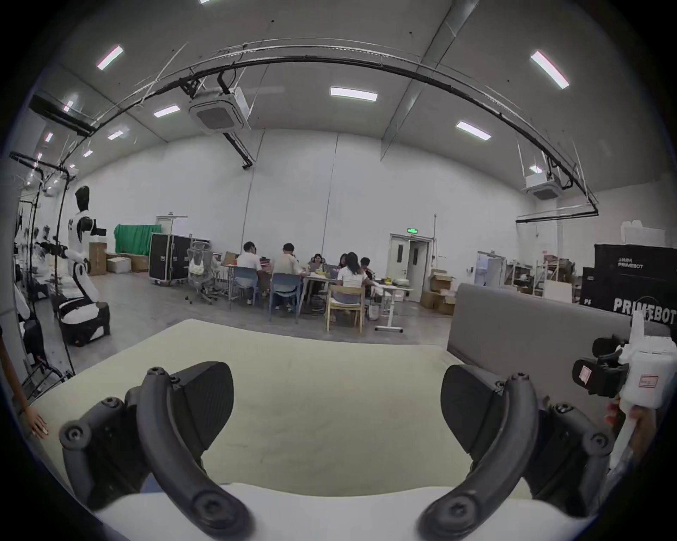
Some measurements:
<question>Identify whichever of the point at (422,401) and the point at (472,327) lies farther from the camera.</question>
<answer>The point at (472,327), by depth.</answer>
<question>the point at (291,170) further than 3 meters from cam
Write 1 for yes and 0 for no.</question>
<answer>1</answer>
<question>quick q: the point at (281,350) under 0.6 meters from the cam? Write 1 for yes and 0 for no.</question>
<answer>0</answer>
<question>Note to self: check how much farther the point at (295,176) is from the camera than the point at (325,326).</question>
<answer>Looks like 2.58 meters.</answer>
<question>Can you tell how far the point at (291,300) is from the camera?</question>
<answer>3.81 meters.</answer>
